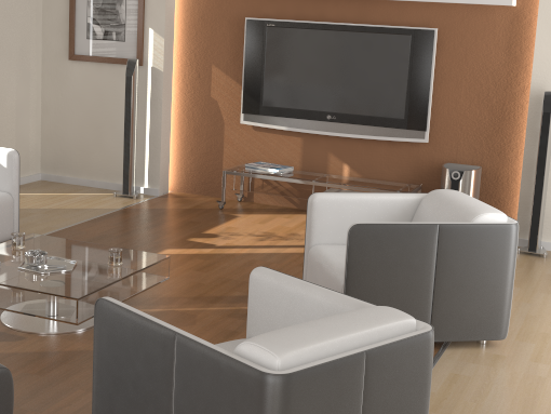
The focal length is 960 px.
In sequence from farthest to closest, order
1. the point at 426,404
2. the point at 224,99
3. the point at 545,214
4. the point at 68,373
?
the point at 224,99, the point at 545,214, the point at 68,373, the point at 426,404

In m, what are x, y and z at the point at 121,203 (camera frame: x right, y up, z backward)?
(-1.27, 0.03, -7.86)

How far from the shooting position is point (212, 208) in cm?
789

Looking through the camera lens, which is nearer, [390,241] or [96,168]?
[390,241]

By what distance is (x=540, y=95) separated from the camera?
6939 millimetres

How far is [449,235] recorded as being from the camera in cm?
473

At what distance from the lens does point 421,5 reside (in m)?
7.39

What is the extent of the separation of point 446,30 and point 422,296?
10.5 feet

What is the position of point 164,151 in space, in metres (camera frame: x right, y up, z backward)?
(-0.96, 0.48, -8.24)

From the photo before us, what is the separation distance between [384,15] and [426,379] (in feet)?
15.9

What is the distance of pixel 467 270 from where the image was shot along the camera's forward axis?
15.7 feet

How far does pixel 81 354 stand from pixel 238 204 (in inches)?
144

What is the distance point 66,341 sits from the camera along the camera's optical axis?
4693mm

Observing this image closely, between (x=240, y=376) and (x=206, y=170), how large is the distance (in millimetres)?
5638

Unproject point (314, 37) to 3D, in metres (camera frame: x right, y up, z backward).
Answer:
(0.32, 1.36, -7.65)

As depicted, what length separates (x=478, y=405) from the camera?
422 cm

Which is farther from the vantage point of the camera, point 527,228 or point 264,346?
point 527,228

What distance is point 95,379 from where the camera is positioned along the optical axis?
11.0 ft

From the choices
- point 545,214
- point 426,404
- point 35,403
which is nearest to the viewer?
point 426,404

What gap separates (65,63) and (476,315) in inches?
192

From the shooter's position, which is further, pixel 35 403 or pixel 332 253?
pixel 332 253

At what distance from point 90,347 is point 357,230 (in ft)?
4.61

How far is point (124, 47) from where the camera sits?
8.12m
